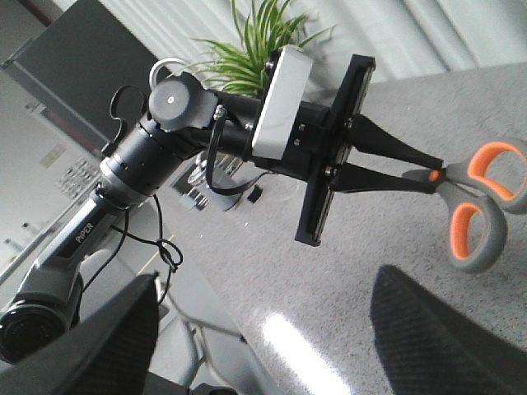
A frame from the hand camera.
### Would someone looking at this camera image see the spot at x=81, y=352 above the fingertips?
No.

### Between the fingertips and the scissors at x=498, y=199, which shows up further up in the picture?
The scissors at x=498, y=199 is further up in the picture.

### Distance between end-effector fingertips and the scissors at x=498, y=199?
Close to 15.7 cm.

